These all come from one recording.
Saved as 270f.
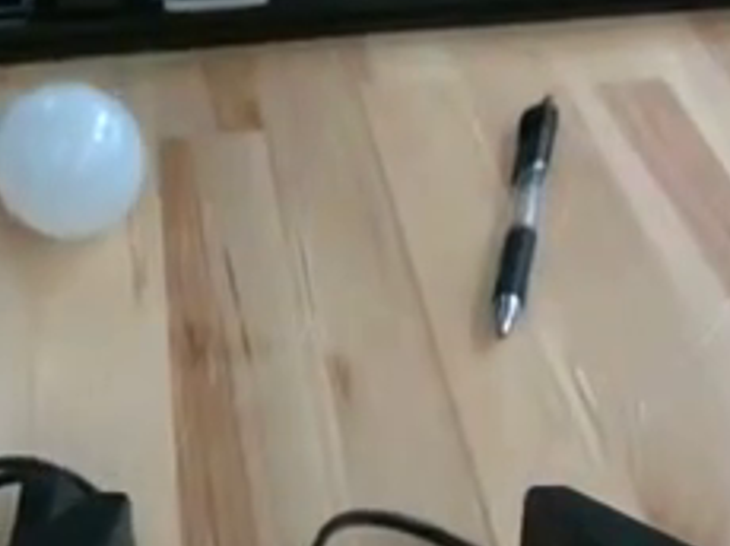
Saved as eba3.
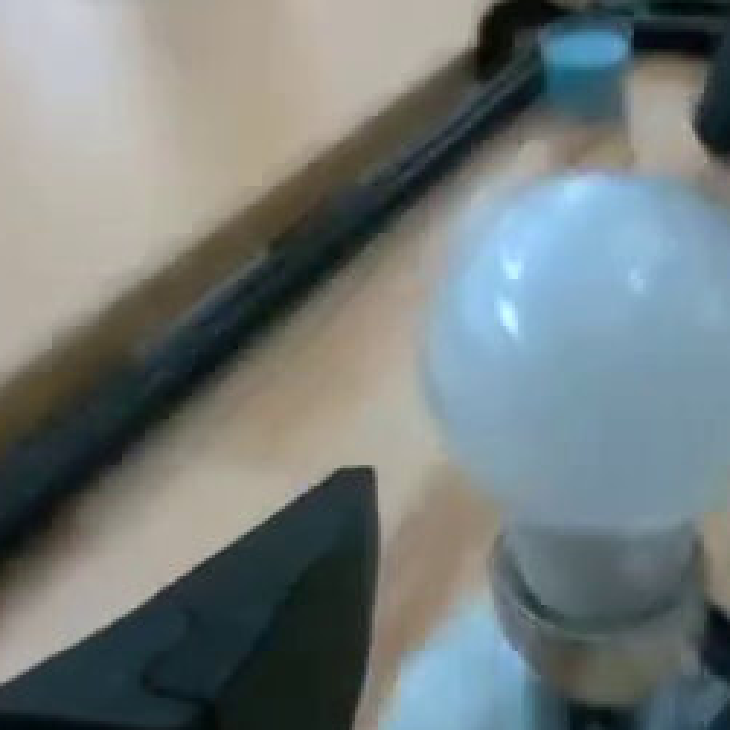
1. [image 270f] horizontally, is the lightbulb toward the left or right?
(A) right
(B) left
B
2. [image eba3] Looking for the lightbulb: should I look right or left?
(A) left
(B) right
B
